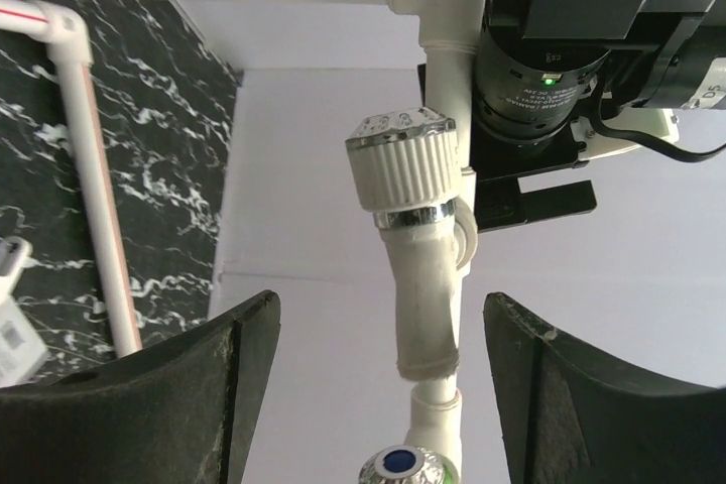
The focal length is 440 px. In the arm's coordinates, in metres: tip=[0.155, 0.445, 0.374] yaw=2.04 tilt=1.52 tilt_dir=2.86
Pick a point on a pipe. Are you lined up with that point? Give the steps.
Pipe: at (50, 22)
Spot straight below the gripper: (380, 298)
Offset right in the image ~ 0.225 m (measured parallel to the ground, though from here the point appears left of the landing spot)
Offset up in the image ~ 0.203 m
Image right, in the arm's axes = (cos(yaw), sin(yaw)) = (cos(2.04), sin(2.04)) = (-0.452, 0.892)
Image up, in the arm's axes = (-sin(yaw), cos(yaw)) = (-0.892, -0.452)
Move = offset right * image right + offset up * image up = 0.225 * (-0.452, 0.892) + 0.203 * (-0.892, -0.452) = (-0.283, 0.109) m
Target = tip + move = (0.155, 0.445) + (-0.283, 0.109) = (-0.128, 0.554) m
Length of the move = sqrt((-0.283)**2 + 0.109**2) = 0.303 m
Lined up (within 0.02 m)? 0.303 >= 0.02, so no
